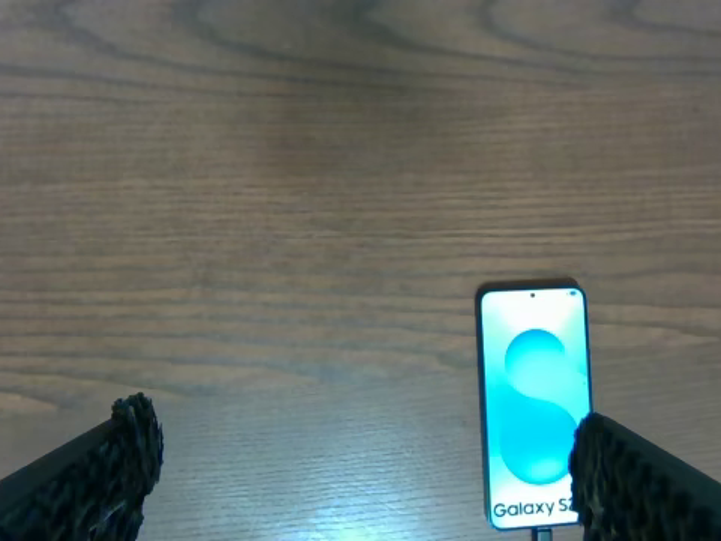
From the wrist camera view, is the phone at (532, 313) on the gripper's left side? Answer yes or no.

No

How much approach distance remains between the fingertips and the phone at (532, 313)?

The phone at (532, 313): 209mm.

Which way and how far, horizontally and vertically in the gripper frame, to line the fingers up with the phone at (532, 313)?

Move the gripper 111mm right and 96mm down.

